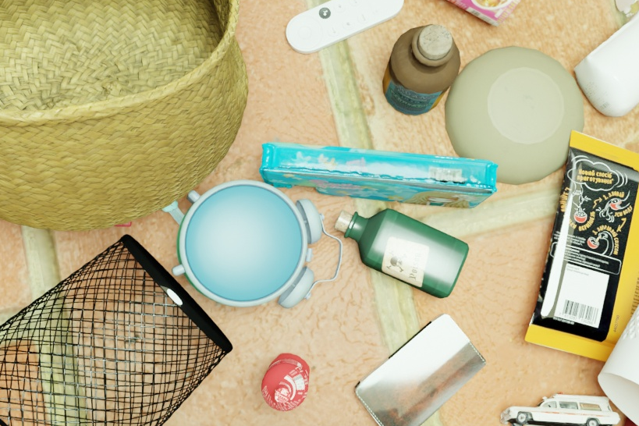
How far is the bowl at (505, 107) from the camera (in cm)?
75.8
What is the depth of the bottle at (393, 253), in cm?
72.2
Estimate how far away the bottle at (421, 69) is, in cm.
70.1
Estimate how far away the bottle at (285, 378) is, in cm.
65.5
